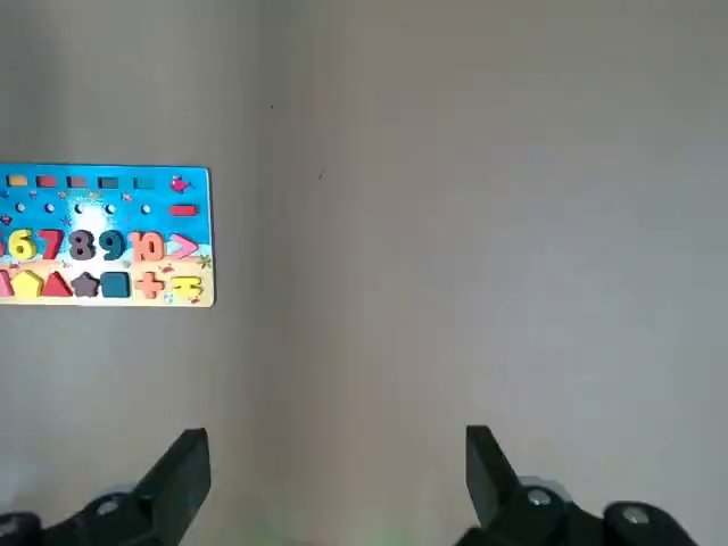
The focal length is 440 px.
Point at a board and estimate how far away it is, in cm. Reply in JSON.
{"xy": [117, 236], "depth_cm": 55.2}
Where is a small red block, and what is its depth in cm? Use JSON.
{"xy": [178, 209], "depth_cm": 54.9}
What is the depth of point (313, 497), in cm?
62.4
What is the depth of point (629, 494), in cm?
62.3
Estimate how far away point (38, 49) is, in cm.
51.8
